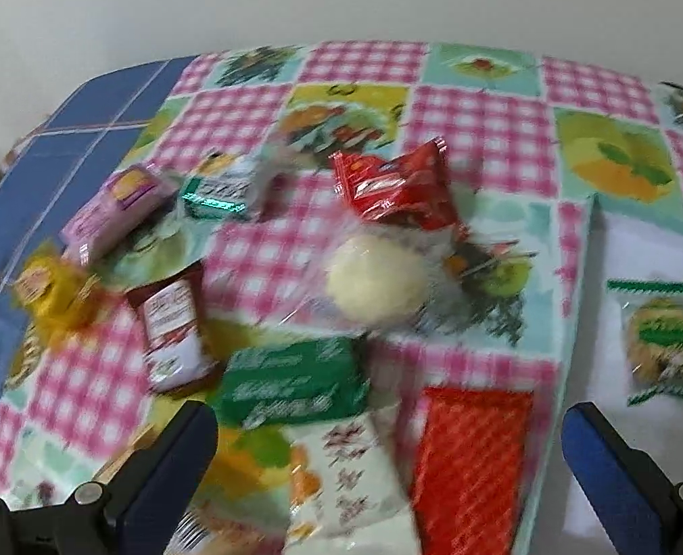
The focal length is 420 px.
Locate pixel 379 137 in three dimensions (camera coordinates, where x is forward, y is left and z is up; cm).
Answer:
(32.8, -3.0, 11.5)

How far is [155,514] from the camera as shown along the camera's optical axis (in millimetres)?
71

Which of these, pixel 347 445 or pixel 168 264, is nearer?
pixel 347 445

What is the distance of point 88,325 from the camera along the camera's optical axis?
0.284 meters

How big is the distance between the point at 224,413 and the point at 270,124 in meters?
0.266

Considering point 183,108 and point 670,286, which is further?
point 183,108

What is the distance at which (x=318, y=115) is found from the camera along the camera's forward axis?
1.168ft

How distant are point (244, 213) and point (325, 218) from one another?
0.058 m

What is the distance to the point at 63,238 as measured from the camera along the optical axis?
1.029 feet

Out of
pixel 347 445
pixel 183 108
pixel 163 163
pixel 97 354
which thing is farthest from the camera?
pixel 183 108

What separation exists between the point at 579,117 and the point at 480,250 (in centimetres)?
18.0

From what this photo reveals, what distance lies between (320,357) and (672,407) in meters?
0.209

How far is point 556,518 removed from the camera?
0.544 feet

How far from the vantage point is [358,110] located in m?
0.350

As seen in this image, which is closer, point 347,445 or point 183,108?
point 347,445

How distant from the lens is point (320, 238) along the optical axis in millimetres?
288

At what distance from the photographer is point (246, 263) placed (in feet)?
0.943

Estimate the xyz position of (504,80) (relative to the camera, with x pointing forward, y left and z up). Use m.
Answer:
(0.348, -0.153, 0.192)

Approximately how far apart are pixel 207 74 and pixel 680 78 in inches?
22.03

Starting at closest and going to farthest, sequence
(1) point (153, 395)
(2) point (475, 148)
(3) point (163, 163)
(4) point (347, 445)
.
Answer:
(4) point (347, 445) → (1) point (153, 395) → (2) point (475, 148) → (3) point (163, 163)

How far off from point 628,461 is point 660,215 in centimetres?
23.3

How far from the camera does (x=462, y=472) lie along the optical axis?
183mm

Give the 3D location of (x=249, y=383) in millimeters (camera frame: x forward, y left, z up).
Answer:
(199, 46, -52)
